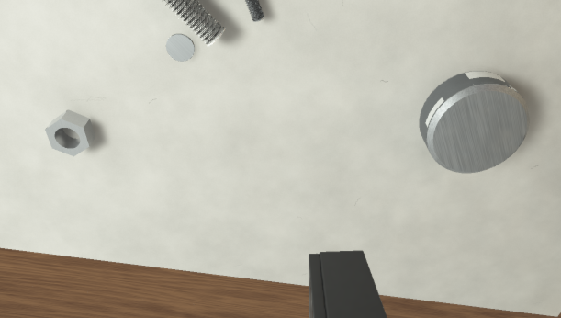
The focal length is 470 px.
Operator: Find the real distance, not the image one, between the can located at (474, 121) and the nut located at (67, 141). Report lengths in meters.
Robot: ~0.347m.
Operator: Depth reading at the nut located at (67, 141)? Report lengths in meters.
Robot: ~0.422m.
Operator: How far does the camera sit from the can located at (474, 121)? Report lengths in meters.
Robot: ~0.380m.
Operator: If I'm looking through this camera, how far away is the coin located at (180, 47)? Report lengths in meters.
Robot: ~0.382m.
